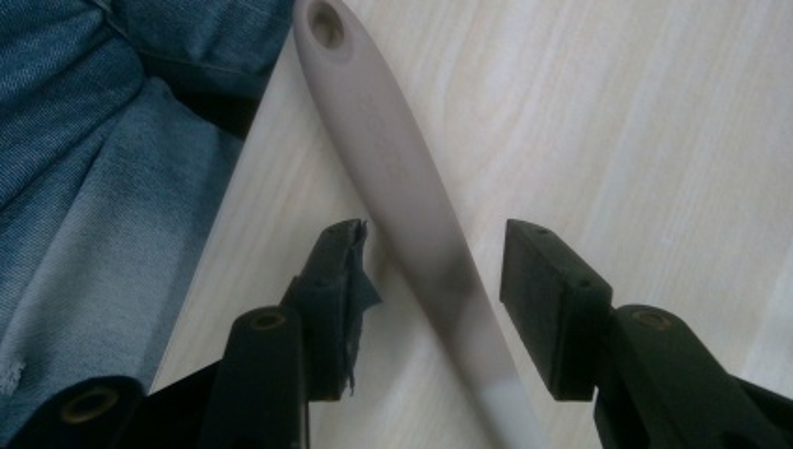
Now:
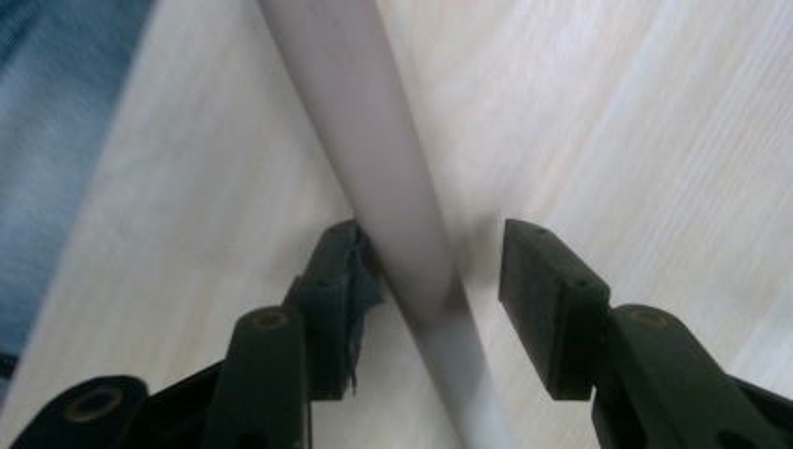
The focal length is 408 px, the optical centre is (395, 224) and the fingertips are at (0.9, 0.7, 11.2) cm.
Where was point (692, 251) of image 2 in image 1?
[686, 293]
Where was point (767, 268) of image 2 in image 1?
[748, 301]
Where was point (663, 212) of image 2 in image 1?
[656, 265]
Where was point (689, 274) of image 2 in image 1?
[686, 312]
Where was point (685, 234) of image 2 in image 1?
[677, 281]
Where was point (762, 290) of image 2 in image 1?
[747, 321]
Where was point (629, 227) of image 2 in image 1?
[632, 278]
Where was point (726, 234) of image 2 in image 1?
[709, 278]
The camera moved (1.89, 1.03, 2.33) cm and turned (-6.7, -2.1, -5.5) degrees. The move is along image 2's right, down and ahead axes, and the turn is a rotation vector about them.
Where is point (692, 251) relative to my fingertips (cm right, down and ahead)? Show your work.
Same point in image 1: (686, 293)
Lens distortion: small
Without the rotation = (686, 293) rotated by (6.7, 2.1, 5.5) degrees = (698, 274)
Parallax in y = 274 − 251 = 23 px
Pixels from centre = 274 − 224 = 50 px
Depth = (focal length × move down − pixels from centre × move ahead) ÷ parallax = (408 × 1.03 − 50 × 2.33) ÷ 23 = (420.24 − 116.5) ÷ 23 = 303.74 ÷ 23 = 13.2 cm
Right of the camera = (x − centre x) × depth ÷ focal length = (692 − 395) × 13.2 ÷ 408 = 9.6 cm
Down from the camera = (y − centre y) × depth ÷ focal length = (251 − 224) × 13.2 ÷ 408 = 0.9 cm
Offset = (right, down, depth) − fingertips = (9.6, 0.9, 13.2) − (0.9, 0.7, 11.2) = (8.7, 0.2, 2.0) cm
If I closed now, would that point be between the fingertips? no
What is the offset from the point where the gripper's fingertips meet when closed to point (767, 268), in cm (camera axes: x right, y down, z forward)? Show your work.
Same point in image 1: (748, 301)
Lens distortion: small
Without the rotation = (748, 301) rotated by (6.7, 2.1, 5.5) degrees = (760, 289)
Parallax in y = 289 − 268 = 21 px
Pixels from centre = 289 − 224 = 65 px
Depth = (focal length × move down − pixels from centre × move ahead) ÷ parallax = (408 × 1.03 − 65 × 2.33) ÷ 21 = (420.24 − 151.45) ÷ 21 = 268.79 ÷ 21 = 12.8 cm
Right of the camera = (x − centre x) × depth ÷ focal length = (767 − 395) × 12.8 ÷ 408 = 11.7 cm
Down from the camera = (y − centre y) × depth ÷ focal length = (268 − 224) × 12.8 ÷ 408 = 1.4 cm
Offset = (right, down, depth) − fingertips = (11.7, 1.4, 12.8) − (0.9, 0.7, 11.2) = (10.8, 0.7, 1.6) cm
If I closed now, would that point be between the fingertips? no
